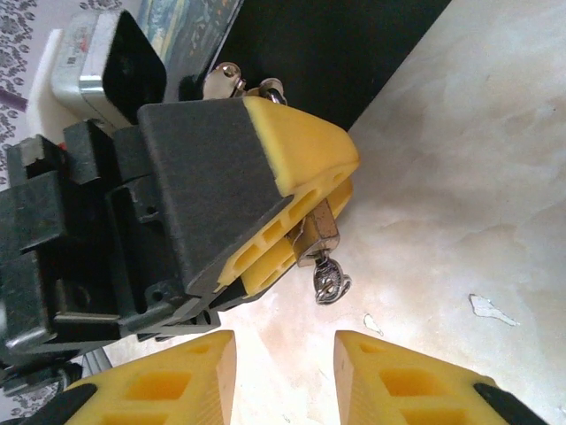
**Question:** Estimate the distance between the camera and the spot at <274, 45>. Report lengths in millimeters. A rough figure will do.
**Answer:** 133

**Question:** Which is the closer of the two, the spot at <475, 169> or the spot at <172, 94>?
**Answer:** spot at <475, 169>

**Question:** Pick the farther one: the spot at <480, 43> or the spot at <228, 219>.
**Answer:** spot at <480, 43>

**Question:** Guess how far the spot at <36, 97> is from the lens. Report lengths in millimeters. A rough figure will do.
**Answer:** 126

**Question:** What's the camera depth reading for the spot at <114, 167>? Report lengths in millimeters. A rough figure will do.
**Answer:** 111

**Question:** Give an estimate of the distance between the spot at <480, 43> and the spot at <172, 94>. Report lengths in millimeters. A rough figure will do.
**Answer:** 140

